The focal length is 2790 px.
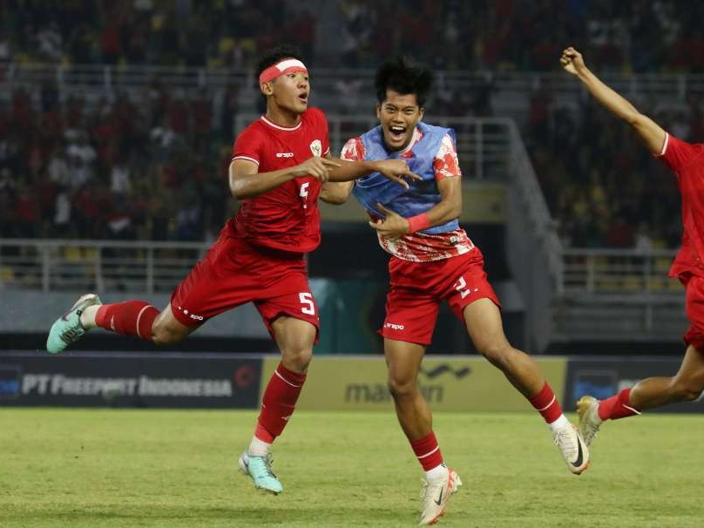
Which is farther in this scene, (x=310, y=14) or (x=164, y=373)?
(x=310, y=14)

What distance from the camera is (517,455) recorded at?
25.9m

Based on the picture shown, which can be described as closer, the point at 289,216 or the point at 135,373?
the point at 289,216

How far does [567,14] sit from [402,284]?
138 feet

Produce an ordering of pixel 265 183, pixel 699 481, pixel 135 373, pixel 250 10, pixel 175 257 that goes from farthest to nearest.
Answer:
pixel 250 10
pixel 175 257
pixel 135 373
pixel 699 481
pixel 265 183

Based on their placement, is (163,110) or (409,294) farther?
(163,110)

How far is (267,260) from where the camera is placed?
18292 mm

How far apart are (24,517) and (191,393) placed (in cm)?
2471

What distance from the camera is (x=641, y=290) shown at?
47.6 metres

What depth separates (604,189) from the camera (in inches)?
2089

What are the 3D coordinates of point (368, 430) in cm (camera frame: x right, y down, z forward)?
(19, 193, 3228)

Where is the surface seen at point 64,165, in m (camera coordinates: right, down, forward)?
(-5.32, -1.82, 51.73)

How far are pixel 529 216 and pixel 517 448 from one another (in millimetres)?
22289

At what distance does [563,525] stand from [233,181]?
9.59 feet

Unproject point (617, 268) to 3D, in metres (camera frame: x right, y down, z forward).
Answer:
(4.57, 0.08, 48.20)

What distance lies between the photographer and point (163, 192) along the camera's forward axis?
50907 millimetres

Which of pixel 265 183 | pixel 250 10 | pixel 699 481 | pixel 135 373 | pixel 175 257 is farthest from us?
pixel 250 10

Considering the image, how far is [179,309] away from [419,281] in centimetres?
191

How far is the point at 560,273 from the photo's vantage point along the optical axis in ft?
154

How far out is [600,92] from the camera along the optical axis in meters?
17.6

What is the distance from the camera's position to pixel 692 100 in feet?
178

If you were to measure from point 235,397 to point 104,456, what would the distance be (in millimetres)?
16062

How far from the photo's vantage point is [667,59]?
5819cm
